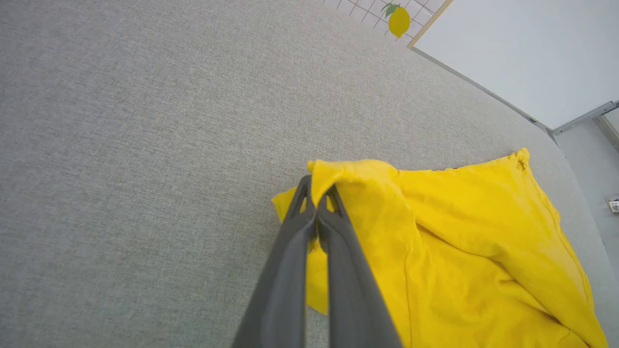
For my depth test, please say which of the garment seen at column 459, row 232 and the spot at pixel column 540, row 32 is the farther object.

The spot at pixel column 540, row 32

What is the distance between the camera and the spot at pixel column 553, row 106?

119.4 cm

What's the distance to the spot at pixel column 93, row 91 from the camera position?

16.2 cm

